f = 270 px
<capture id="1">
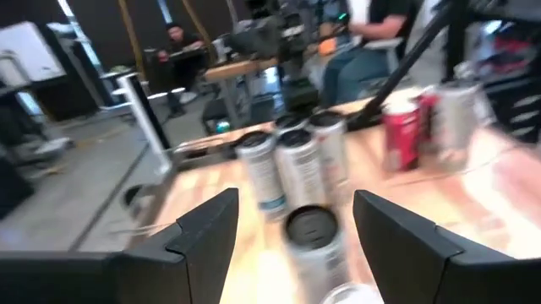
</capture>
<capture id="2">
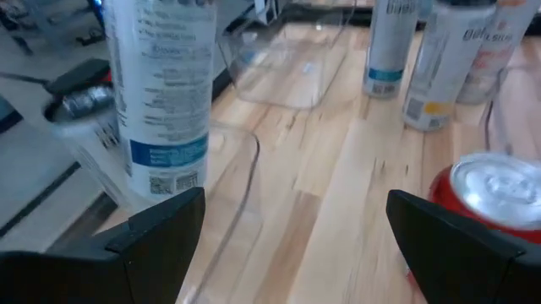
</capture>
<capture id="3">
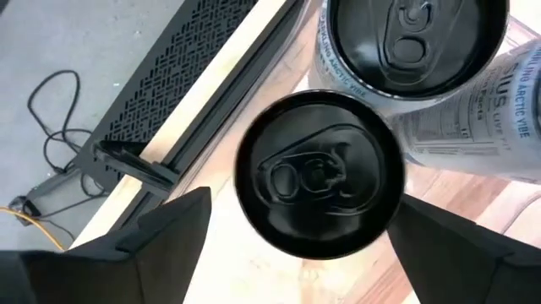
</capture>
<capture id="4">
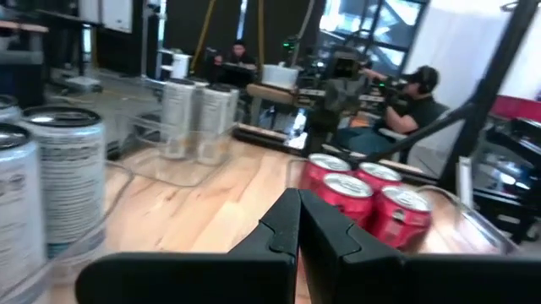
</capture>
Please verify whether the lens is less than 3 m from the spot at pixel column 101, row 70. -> No
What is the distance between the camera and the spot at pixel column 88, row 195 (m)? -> 0.24 m.
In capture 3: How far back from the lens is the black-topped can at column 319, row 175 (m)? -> Around 0.09 m.
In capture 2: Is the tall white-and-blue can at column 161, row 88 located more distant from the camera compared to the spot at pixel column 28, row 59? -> No
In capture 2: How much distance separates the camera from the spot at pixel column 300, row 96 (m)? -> It's roughly 0.41 m from the lens.
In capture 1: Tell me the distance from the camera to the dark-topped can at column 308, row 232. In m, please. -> Depth: 0.24 m.
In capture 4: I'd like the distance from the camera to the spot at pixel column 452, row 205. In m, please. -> About 0.55 m.
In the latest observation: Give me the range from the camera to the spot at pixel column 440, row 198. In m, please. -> I'd say 0.57 m.
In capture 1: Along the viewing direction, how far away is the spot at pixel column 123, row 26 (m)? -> Somewhere near 3.47 m.
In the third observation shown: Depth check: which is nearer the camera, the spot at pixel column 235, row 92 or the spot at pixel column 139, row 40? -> The spot at pixel column 235, row 92 is closer to the camera.
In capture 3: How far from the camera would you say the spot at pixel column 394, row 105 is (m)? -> It's roughly 0.09 m from the lens.
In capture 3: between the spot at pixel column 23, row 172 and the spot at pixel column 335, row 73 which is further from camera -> It's the spot at pixel column 23, row 172.
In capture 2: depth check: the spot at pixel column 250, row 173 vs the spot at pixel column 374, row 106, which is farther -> The spot at pixel column 374, row 106, it's more distant.
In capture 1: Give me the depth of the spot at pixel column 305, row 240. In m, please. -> It's about 0.24 m away.
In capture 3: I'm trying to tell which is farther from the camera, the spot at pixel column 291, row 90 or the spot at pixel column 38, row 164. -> The spot at pixel column 38, row 164 sits farther back.
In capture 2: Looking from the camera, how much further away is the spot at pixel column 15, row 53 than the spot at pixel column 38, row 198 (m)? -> The spot at pixel column 15, row 53 is farther by 1.44 m.
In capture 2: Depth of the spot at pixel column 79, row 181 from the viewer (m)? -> 1.55 m.
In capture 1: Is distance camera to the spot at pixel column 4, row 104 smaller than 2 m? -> No
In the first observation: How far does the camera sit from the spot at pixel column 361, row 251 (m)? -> Somewhere near 0.39 m.
